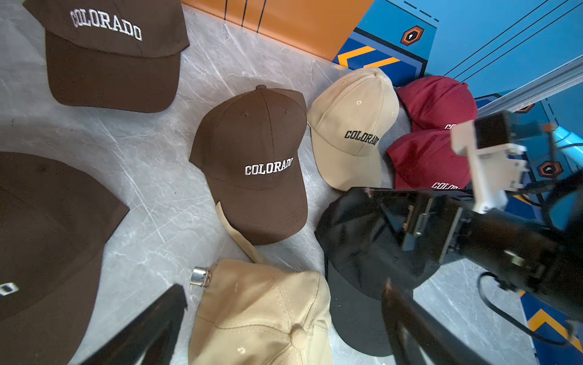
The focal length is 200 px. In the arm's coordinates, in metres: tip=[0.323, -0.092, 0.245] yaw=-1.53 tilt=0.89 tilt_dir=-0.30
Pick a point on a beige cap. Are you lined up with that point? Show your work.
Beige cap: pixel (353, 113)
Going straight down, the gripper lands at: (231, 273)
Error right in the image ≈ 0.196 m
Error up in the image ≈ 0.249 m
Image right, in the arm's axes = (cos(yaw), sin(yaw)) = (cos(-1.53), sin(-1.53)) = (0.041, -0.999)
Image up, in the arm's axes = (-sin(yaw), cos(yaw)) = (0.999, 0.041)
Move = error right × image right + error up × image up = 0.196 × (0.041, -0.999) + 0.249 × (0.999, 0.041) = (0.257, -0.186) m
Target = tip + move = (0.323, -0.092) + (0.257, -0.186) = (0.580, -0.278) m
Length of the move = √(0.257² + (-0.186)²) = 0.317 m
Lined up (within 0.02 m)? 0.317 ≥ 0.02, so no
